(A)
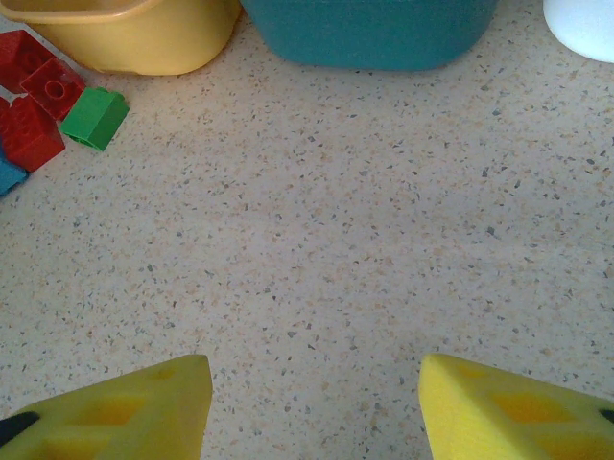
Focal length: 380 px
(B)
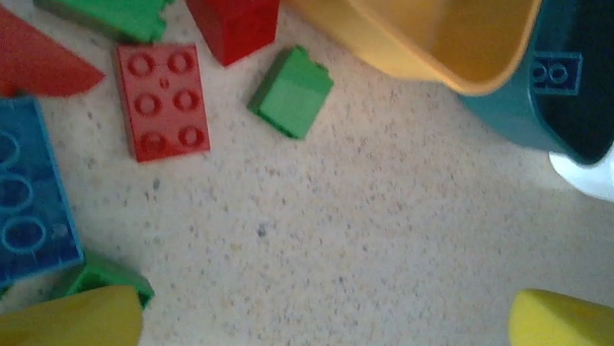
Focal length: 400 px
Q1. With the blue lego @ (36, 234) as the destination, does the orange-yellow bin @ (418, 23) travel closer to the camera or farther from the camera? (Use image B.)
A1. Closer.

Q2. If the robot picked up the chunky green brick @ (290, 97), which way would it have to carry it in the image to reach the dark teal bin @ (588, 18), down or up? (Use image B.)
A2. Up.

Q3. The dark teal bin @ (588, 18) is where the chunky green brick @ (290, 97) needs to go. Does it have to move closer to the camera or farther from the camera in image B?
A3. Farther.

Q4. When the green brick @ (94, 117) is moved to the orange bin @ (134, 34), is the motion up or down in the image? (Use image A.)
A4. Up.

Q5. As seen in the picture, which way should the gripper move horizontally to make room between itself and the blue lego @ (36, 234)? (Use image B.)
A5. Right.

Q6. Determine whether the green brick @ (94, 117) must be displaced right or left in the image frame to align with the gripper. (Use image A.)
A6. Right.

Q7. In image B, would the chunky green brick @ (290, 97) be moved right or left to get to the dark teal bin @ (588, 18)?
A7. Right.

